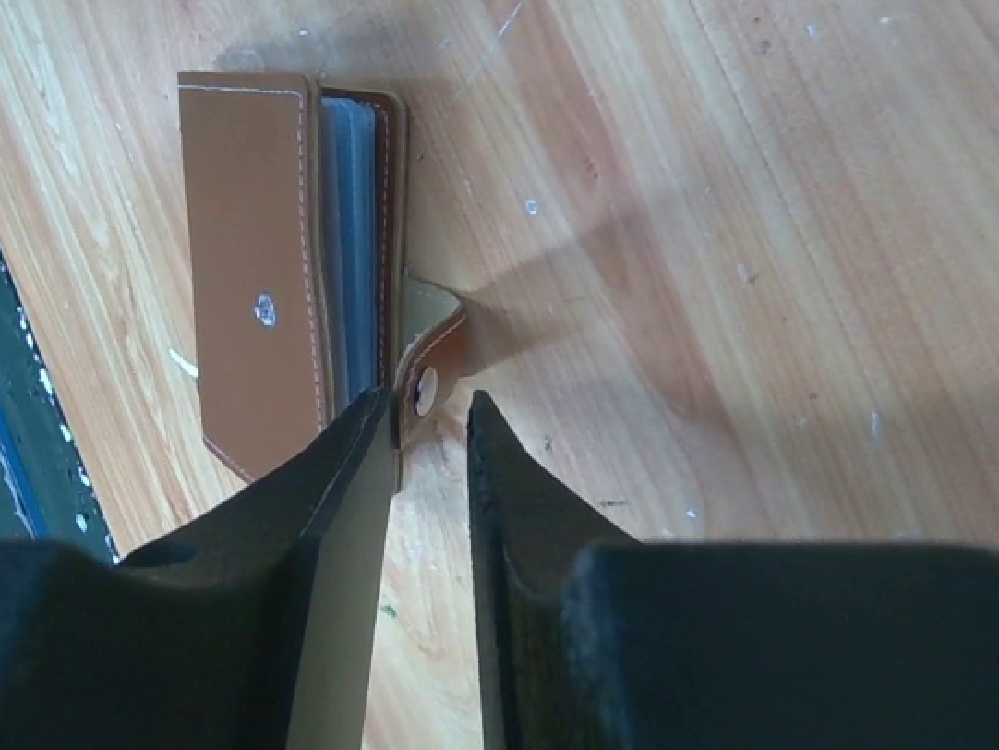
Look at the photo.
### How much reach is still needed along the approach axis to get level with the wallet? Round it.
1 inch.

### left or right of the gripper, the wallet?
Left.

